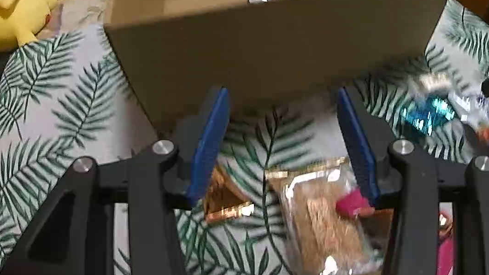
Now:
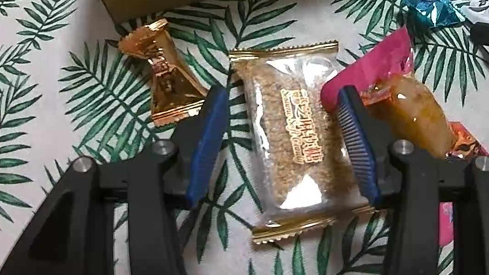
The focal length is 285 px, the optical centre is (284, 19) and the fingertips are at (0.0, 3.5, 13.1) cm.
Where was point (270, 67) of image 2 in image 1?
[298, 183]
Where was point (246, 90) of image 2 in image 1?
[280, 198]
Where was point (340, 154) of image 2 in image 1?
[350, 242]
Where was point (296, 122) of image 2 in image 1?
[319, 223]
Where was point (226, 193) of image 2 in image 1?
[268, 270]
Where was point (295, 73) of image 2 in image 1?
[317, 185]
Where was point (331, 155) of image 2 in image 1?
[344, 243]
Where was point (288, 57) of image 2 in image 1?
[311, 173]
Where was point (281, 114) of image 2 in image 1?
[307, 218]
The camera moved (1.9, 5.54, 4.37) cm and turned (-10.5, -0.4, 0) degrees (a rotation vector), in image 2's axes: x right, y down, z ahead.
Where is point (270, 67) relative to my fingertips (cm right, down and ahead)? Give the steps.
In image 1: (298, 183)
Lens distortion: too large to triangulate
Depth ≈ 15.4 cm
Right of the camera = (x − centre x) × depth / focal length = (270 − 284) × 15.4 / 285 = -0.8 cm
Down from the camera = (y − centre y) × depth / focal length = (67 − 19) × 15.4 / 285 = 2.6 cm
Offset = (right, down, depth) − fingertips = (-0.8, 2.6, 15.4) − (0.0, 3.5, 13.1) = (-0.8, -0.9, 2.3) cm
Would closing now pinch that exact spot? no
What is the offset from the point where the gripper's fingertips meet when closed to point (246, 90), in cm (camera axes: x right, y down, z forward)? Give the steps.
In image 1: (280, 198)
Lens distortion: too large to triangulate
Depth ≈ 14.6 cm
Right of the camera = (x − centre x) × depth / focal length = (246 − 284) × 14.6 / 285 = -1.9 cm
Down from the camera = (y − centre y) × depth / focal length = (90 − 19) × 14.6 / 285 = 3.6 cm
Offset = (right, down, depth) − fingertips = (-1.9, 3.6, 14.6) − (0.0, 3.5, 13.1) = (-1.9, 0.1, 1.5) cm
Would closing now pinch that exact spot? maybe
